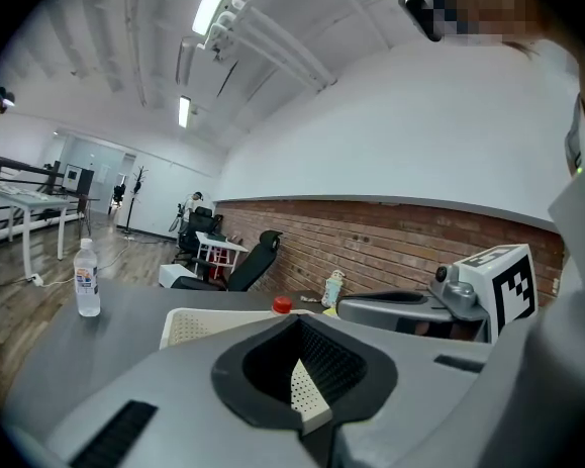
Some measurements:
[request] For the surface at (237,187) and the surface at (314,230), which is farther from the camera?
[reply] the surface at (237,187)
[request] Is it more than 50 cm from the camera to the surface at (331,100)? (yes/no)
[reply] yes
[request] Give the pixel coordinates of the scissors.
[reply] I'd need a view that shows the scissors, and this one doesn't.
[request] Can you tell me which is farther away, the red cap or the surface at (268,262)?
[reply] the surface at (268,262)
